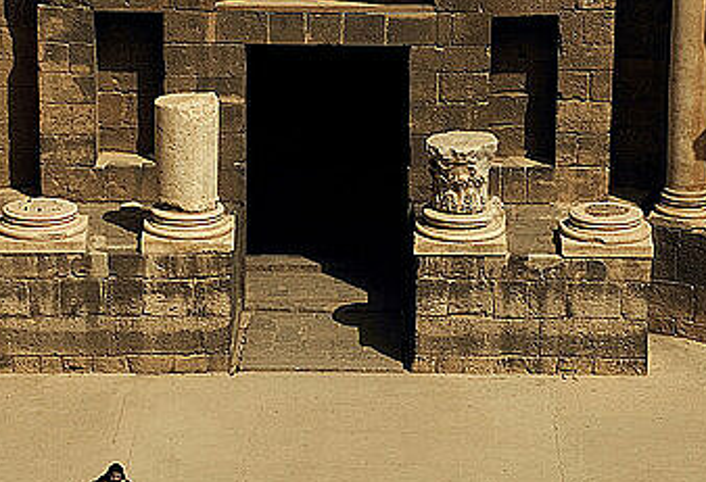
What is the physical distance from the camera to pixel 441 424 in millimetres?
32143

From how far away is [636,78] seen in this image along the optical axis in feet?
119

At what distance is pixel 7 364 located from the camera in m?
33.5

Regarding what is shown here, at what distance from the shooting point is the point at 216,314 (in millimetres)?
33373

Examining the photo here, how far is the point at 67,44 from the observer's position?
35059mm

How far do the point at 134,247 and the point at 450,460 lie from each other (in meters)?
4.61

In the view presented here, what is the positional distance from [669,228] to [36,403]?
7.43 m

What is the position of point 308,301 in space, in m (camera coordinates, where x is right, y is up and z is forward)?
(-0.52, -0.70, 35.65)

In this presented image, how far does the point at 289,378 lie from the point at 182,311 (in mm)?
1355

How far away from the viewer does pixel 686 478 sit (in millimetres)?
30773

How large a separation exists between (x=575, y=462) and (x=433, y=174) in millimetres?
4109

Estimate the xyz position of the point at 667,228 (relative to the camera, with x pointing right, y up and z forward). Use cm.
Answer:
(353, 14, 3475)

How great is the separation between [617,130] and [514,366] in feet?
14.0

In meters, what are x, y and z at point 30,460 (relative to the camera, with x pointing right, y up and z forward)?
(-3.24, -2.20, 31.14)

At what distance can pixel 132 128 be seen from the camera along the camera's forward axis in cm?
3577

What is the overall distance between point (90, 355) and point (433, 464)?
4.44 metres

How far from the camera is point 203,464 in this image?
1221 inches

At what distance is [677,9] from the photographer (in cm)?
3444
